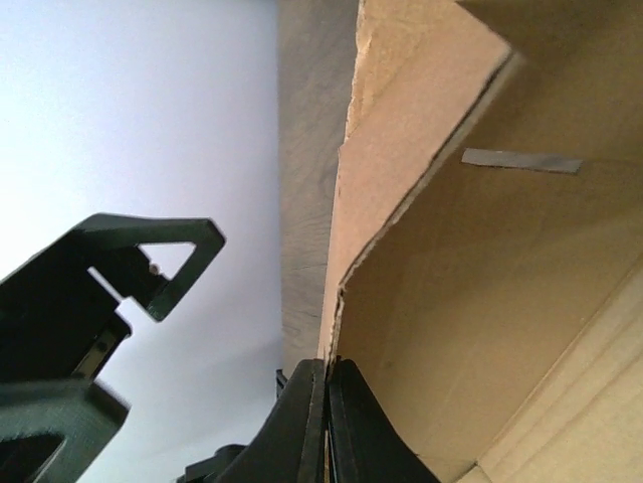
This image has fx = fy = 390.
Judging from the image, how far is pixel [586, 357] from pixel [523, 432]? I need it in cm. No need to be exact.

5

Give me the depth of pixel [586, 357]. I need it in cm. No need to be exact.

14

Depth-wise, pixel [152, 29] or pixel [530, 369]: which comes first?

pixel [530, 369]

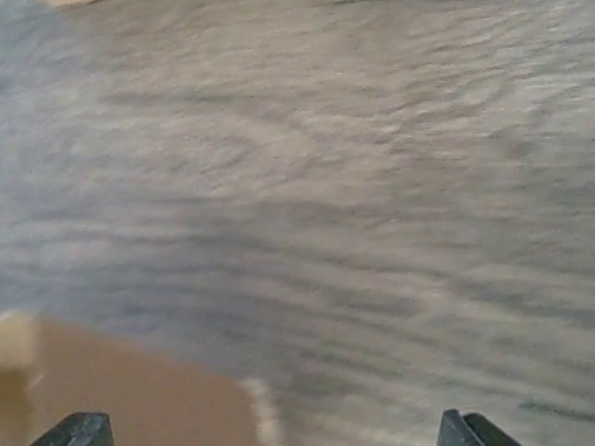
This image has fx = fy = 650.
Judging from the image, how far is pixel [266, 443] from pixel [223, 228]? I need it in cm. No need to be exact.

8

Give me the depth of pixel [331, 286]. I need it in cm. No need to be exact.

22

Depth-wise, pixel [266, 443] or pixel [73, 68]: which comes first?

pixel [266, 443]

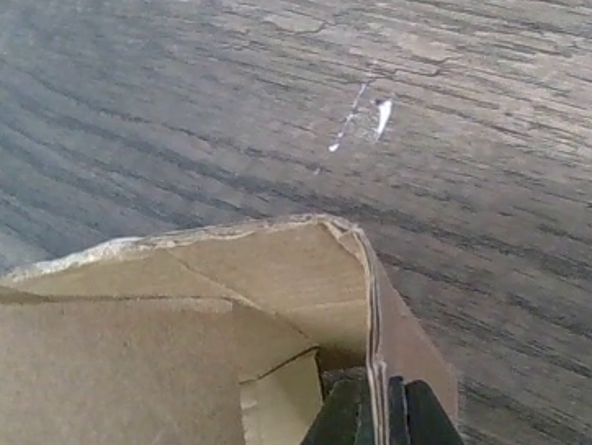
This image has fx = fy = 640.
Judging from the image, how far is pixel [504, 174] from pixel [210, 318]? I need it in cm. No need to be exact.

9

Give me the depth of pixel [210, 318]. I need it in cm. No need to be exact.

11

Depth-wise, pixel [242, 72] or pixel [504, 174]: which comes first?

pixel [504, 174]

